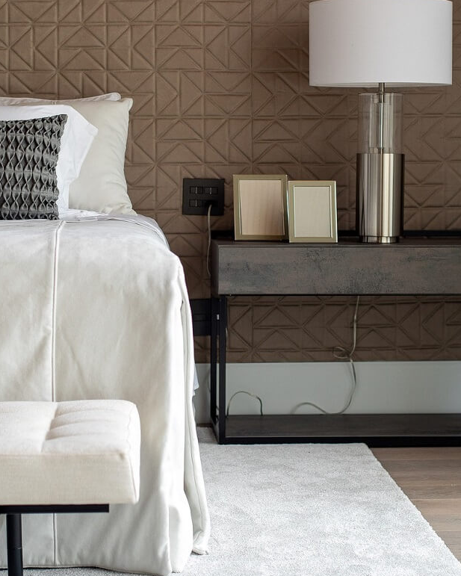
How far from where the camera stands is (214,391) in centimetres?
340

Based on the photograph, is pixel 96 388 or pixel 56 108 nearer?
pixel 96 388

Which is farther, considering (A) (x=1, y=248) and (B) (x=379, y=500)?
(B) (x=379, y=500)

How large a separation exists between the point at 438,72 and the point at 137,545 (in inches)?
73.4

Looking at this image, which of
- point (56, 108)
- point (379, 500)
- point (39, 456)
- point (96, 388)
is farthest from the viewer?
point (56, 108)

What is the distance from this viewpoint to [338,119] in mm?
3533

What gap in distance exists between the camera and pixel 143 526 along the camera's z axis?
2.05m

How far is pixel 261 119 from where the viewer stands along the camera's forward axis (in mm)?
3509

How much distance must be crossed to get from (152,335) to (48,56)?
1.80 meters

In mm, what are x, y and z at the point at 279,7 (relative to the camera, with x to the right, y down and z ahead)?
(182, -1026, 3469)

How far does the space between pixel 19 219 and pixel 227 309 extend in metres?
0.96

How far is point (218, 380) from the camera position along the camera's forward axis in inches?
134

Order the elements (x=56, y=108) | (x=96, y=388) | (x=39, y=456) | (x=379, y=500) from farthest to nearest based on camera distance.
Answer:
(x=56, y=108), (x=379, y=500), (x=96, y=388), (x=39, y=456)

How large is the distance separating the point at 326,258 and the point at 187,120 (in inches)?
31.9

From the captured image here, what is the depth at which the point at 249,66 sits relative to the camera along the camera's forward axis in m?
3.49

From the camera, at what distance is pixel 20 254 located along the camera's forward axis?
1.99 m

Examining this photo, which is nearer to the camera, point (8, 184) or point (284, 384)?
point (8, 184)

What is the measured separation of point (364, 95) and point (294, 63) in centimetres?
40

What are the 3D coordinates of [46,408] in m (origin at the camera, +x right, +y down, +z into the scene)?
(-0.35, 0.23, 1.85)

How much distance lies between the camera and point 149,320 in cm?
199

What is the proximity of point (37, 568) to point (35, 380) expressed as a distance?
16.8 inches

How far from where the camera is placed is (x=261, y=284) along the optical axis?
3073mm

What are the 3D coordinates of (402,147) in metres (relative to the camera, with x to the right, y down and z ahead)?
(0.63, -0.51, 3.51)
